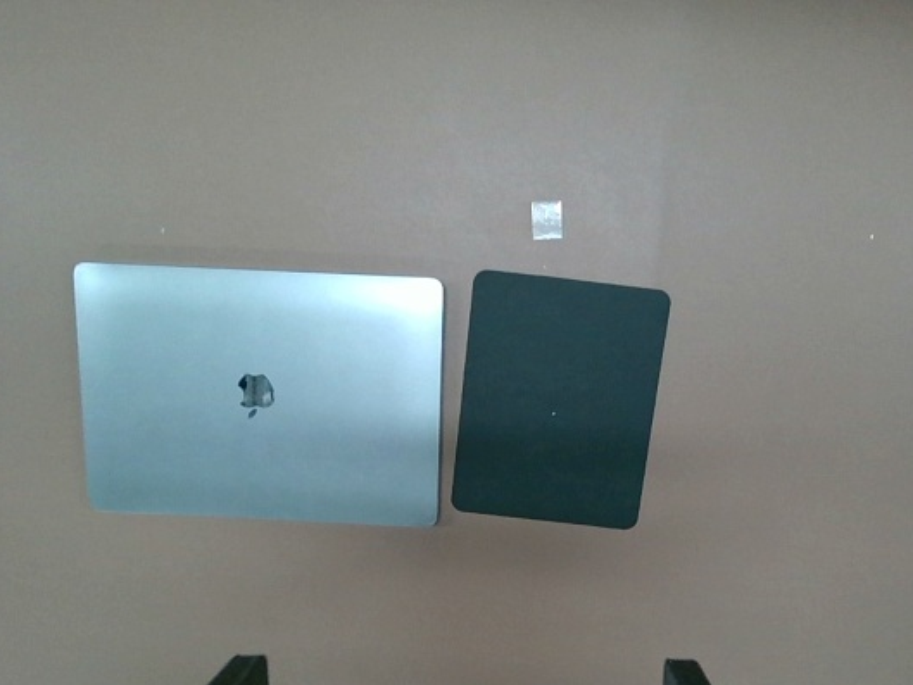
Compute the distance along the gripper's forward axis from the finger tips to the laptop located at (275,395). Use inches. Roughly 15.6 inches.
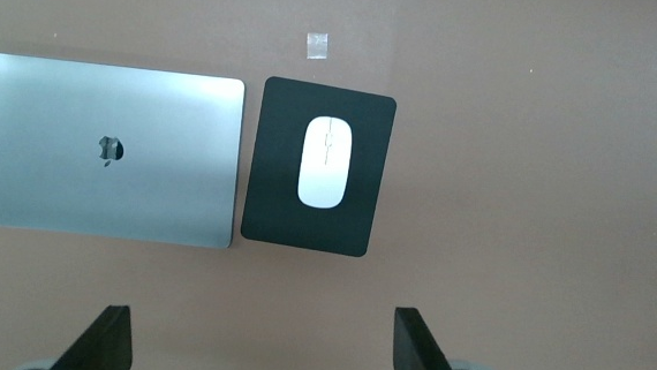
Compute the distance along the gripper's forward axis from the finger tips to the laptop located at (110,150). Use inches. Roughly 14.9 inches.
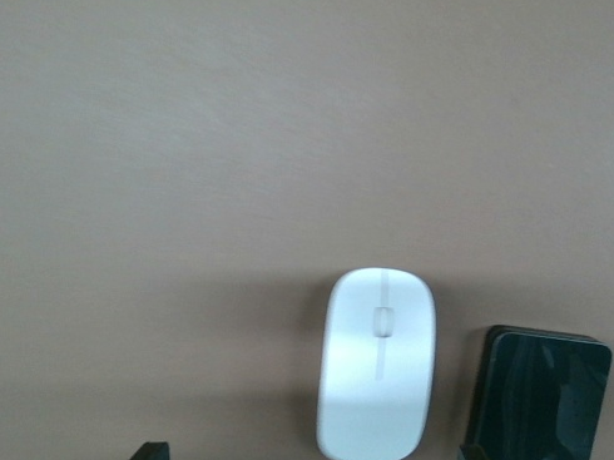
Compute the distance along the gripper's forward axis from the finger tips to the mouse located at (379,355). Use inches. Roughly 3.9 inches.
